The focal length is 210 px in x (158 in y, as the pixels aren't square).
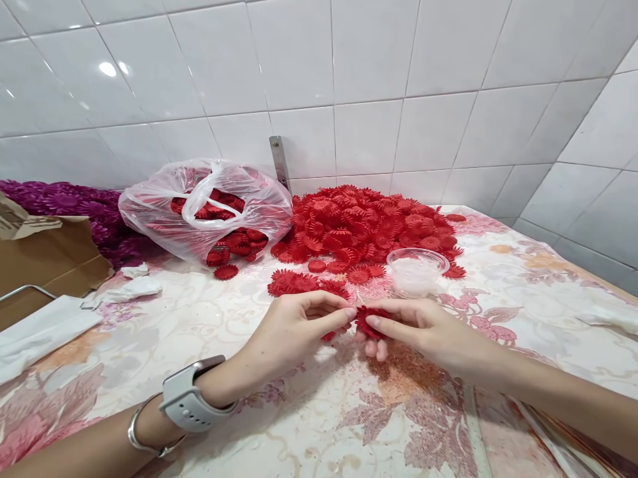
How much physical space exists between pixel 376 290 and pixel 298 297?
0.159 meters

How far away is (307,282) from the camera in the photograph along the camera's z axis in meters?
0.295

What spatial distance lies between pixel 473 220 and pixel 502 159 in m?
0.223

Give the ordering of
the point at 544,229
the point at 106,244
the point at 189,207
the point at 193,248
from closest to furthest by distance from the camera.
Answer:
the point at 189,207, the point at 193,248, the point at 106,244, the point at 544,229

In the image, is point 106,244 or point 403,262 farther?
point 106,244

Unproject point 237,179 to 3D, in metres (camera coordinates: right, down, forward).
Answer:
(-0.150, -0.144, 0.384)

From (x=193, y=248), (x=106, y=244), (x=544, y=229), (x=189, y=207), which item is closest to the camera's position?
(x=189, y=207)

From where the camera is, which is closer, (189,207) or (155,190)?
(189,207)

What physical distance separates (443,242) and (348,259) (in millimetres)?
180

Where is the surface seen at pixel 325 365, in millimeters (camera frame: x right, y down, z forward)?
(6, 170, 212)

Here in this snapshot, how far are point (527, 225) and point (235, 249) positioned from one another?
80.0cm

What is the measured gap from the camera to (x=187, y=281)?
35.6 cm

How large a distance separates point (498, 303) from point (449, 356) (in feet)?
0.600

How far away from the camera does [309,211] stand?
390 millimetres

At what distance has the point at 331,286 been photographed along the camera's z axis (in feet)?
0.991

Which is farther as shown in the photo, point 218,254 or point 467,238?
point 467,238

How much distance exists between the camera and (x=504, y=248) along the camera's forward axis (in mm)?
391

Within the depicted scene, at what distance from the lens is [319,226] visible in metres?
0.384

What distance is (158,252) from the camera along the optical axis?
0.442 meters

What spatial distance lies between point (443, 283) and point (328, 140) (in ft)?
1.570

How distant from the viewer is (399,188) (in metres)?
0.599

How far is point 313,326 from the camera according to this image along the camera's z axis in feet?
0.572

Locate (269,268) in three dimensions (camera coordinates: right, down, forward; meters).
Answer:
(-0.089, 0.069, 0.373)
